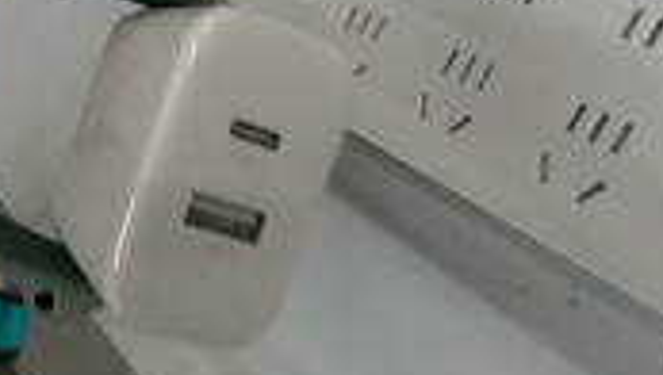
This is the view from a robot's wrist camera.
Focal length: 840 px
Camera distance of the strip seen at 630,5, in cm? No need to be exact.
Somewhere near 21 cm.
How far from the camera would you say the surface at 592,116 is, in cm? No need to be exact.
21 cm, roughly.
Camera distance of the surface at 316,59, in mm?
That's 119 mm.
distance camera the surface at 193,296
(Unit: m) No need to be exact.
Close to 0.12 m.
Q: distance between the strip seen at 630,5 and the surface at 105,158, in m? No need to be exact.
The distance is about 0.14 m.
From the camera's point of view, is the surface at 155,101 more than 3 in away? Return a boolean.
True
